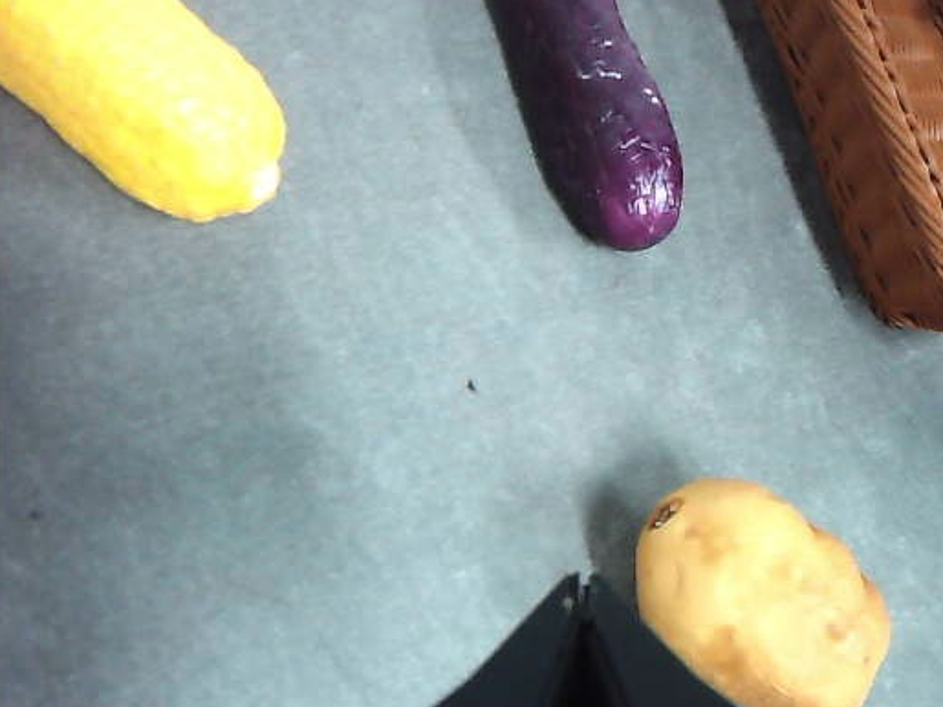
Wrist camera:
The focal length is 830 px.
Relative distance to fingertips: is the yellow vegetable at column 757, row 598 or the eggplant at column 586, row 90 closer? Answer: the yellow vegetable
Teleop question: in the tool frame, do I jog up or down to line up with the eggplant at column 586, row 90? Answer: up
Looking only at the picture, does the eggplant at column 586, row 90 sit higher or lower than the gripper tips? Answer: higher
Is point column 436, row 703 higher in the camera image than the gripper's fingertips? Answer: no
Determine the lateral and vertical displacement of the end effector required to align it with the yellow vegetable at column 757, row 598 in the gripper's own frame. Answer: 1.9 inches to the right, 2.0 inches down
